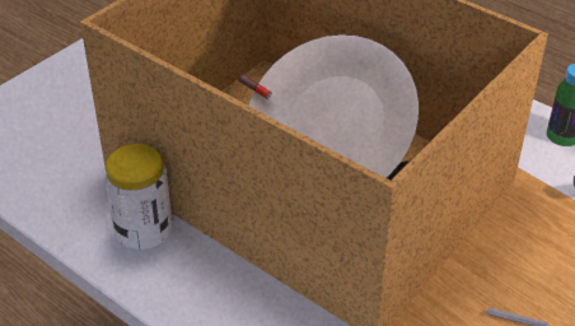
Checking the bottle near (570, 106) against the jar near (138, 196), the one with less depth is the jar.
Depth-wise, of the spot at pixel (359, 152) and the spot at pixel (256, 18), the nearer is the spot at pixel (359, 152).
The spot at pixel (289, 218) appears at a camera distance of 91.8 cm.
